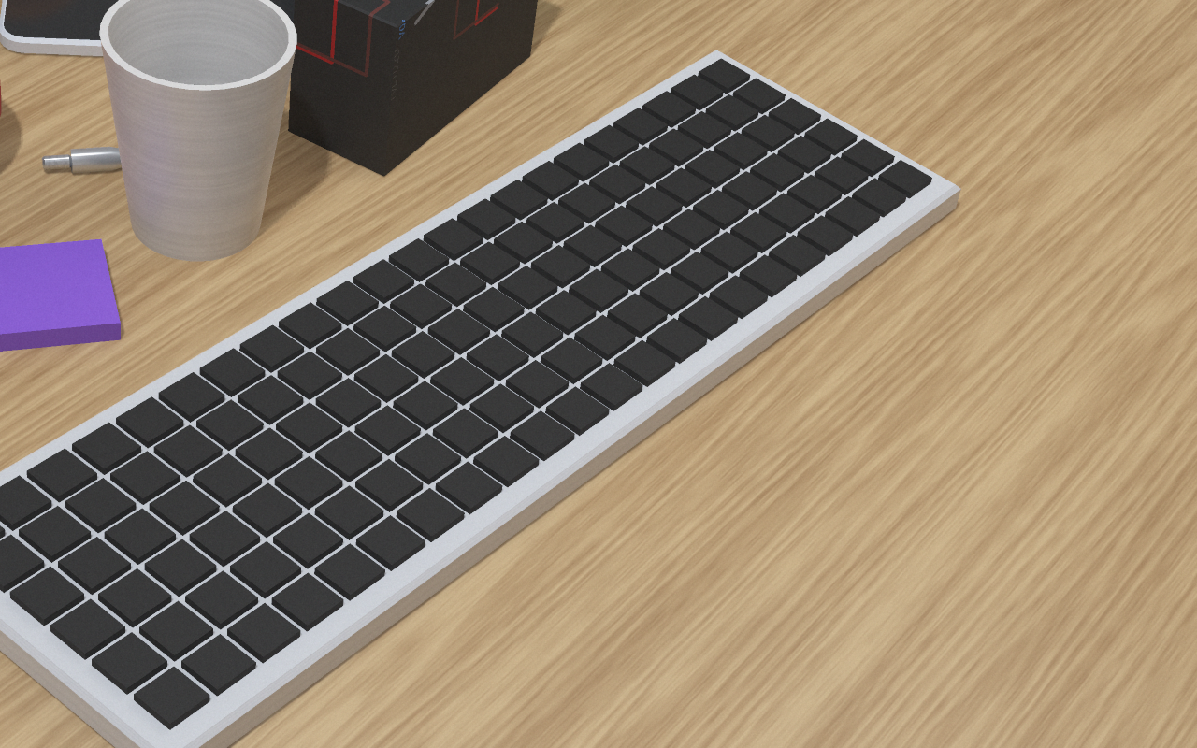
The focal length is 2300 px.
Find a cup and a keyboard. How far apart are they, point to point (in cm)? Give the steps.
Cup: pixel (197, 131), depth ≈ 82.2 cm
Keyboard: pixel (430, 403), depth ≈ 80.5 cm
Gap in the image plane ≈ 12.9 cm
Depth gap = 82.2 - 80.5 = 1.7 cm
Distance = √(gap in the image plane² + depth gap²) = √(12.9² + 1.7²) = 13.0 cm
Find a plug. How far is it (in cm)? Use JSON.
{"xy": [85, 160], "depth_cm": 89.7}
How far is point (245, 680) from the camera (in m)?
0.70
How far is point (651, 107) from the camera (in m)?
0.96
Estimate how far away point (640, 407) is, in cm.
82.2
